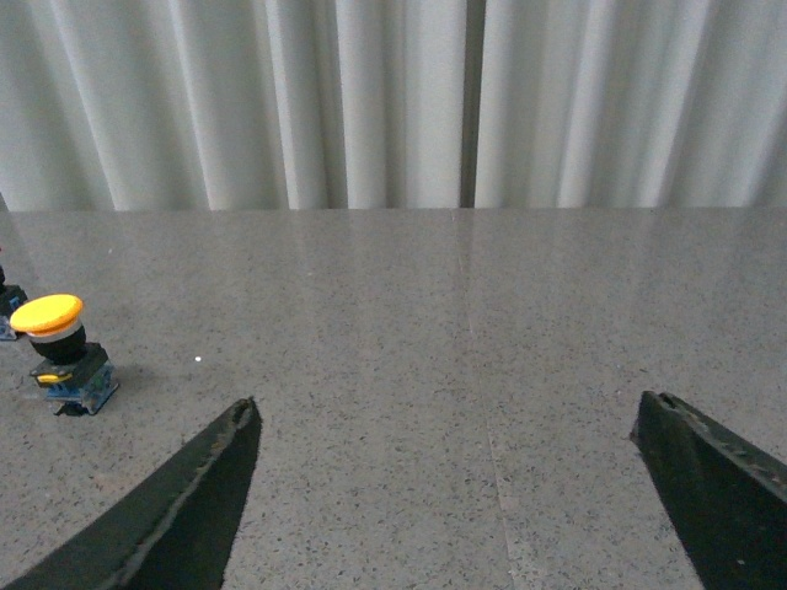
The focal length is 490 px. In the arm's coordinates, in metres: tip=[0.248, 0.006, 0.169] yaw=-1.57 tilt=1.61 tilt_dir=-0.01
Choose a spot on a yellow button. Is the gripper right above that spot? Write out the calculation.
Yellow button: at (60, 349)
Going straight down, the gripper lands: below the picture
Error right in the picture ≈ -0.222 m
Error up in the picture ≈ 0.179 m
Picture right, in the arm's axes = (cos(yaw), sin(yaw)) = (cos(-1.57), sin(-1.57)) = (0.001, -1.000)
Picture up, in the arm's axes = (-sin(yaw), cos(yaw)) = (1.000, 0.001)
Move = error right × picture right + error up × picture up = -0.222 × (0.001, -1.000) + 0.179 × (1.000, 0.001) = (0.179, 0.222) m
Target = tip + move = (0.248, 0.006) + (0.179, 0.222) = (0.427, 0.228) m
Distance to move = √(0.179² + 0.222²) = 0.285 m
Lined up (within 0.02 m)? 0.285 ≥ 0.02, so no
